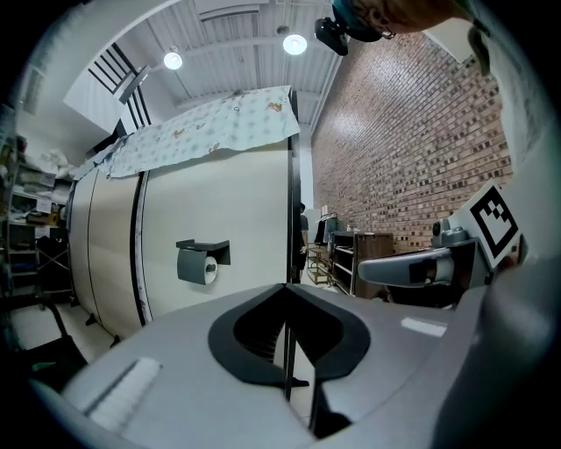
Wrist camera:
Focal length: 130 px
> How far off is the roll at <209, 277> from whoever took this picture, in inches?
16.0 in
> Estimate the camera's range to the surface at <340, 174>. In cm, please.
303.5 cm
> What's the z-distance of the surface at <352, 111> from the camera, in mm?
2172 mm
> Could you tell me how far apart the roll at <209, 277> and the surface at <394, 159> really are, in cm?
230.0 cm
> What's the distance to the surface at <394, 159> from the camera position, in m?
1.385 m
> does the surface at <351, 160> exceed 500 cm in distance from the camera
No
